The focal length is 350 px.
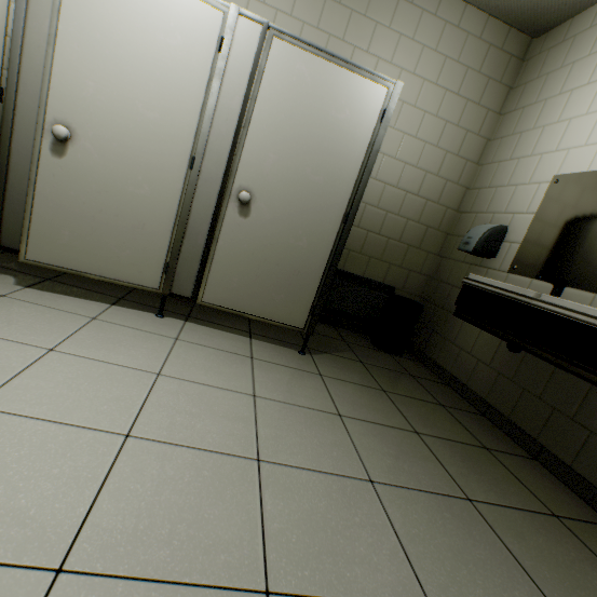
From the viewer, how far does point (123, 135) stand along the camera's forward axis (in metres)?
2.08

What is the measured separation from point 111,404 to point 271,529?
802mm

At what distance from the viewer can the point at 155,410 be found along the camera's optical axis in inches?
55.9

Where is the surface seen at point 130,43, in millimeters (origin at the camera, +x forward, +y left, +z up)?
(1973, 945, 1419)

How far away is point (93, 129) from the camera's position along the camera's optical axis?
2.02 metres

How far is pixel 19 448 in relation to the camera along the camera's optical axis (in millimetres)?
1021

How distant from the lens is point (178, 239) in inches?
91.6

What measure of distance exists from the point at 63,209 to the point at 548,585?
293 centimetres

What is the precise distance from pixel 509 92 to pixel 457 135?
2.10 feet

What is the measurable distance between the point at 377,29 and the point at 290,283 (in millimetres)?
2596

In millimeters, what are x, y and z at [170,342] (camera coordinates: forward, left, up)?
(2098, 796, -278)

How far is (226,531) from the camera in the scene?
99cm

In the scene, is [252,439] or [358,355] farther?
[358,355]

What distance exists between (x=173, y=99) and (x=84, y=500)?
6.97 feet

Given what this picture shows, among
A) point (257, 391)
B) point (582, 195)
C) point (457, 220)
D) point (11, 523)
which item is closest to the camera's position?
point (11, 523)

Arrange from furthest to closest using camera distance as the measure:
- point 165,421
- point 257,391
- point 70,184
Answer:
point 70,184 → point 257,391 → point 165,421

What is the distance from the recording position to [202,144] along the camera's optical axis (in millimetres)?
2215

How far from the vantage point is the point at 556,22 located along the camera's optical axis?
3249mm

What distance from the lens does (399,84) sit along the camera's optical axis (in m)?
2.32

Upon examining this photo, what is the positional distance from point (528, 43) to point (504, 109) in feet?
1.97

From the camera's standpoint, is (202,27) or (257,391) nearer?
(257,391)

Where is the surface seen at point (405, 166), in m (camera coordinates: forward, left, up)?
(3.65, -1.09, 1.34)

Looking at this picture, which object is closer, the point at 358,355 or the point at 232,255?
the point at 232,255
